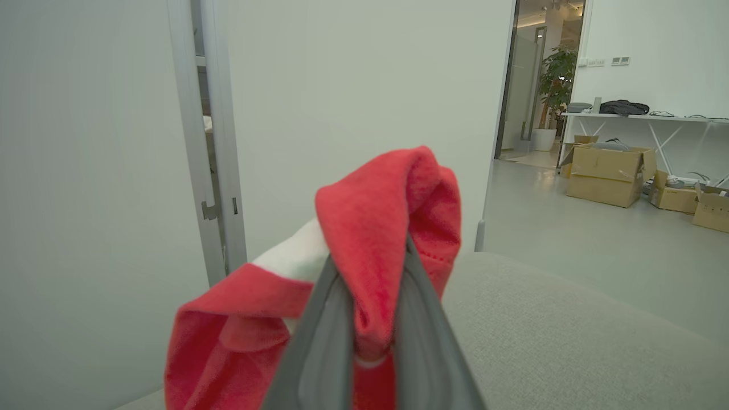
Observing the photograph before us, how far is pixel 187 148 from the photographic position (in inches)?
18.70

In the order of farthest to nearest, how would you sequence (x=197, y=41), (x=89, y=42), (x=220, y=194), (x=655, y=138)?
(x=655, y=138) > (x=220, y=194) > (x=197, y=41) > (x=89, y=42)

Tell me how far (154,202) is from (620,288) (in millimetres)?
1654

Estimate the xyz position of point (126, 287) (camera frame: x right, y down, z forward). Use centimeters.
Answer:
(-41.0, 15.5, 46.2)

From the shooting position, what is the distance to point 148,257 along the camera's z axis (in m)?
0.473

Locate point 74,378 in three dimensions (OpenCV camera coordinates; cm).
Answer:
(-49.6, 30.9, 43.8)

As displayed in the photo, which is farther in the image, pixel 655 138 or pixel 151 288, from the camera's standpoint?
pixel 655 138

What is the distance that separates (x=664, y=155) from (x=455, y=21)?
3.038 meters

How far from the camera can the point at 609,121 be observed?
2.771 meters

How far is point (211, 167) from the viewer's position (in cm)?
51.2

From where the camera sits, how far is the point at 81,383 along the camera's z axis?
446mm

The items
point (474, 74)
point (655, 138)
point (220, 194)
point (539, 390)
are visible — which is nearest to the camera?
point (539, 390)

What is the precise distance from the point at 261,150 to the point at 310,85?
0.561 feet

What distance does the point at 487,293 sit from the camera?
1.576 ft

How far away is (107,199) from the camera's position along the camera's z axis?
1.382ft

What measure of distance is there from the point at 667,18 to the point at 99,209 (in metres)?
4.062

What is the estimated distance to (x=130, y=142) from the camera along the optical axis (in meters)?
0.423

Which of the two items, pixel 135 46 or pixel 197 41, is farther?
pixel 197 41

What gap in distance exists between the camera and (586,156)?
2261 mm

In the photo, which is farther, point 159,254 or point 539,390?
point 159,254

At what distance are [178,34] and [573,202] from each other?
271.5 centimetres

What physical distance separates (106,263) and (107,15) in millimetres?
376

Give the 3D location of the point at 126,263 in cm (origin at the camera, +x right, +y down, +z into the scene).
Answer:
(-40.2, 11.2, 45.4)
